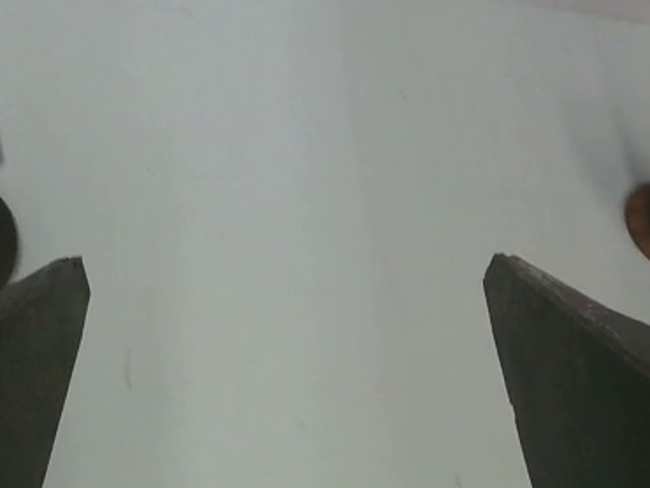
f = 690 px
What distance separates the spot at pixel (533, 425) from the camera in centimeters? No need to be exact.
12
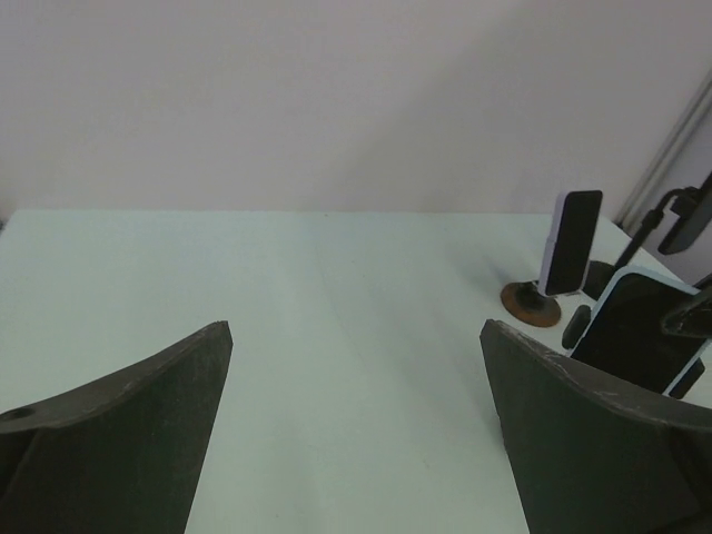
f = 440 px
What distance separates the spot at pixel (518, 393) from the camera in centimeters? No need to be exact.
11
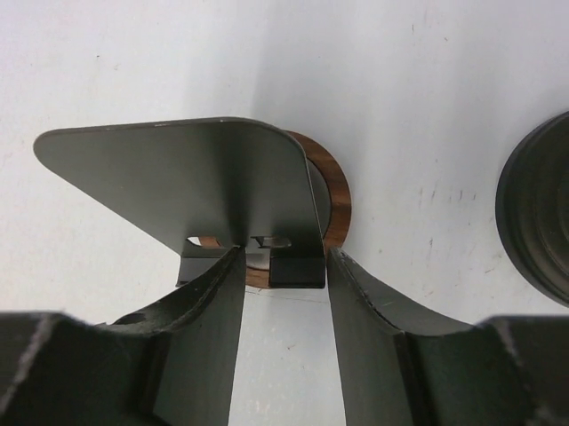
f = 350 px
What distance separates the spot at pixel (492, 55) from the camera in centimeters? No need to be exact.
20
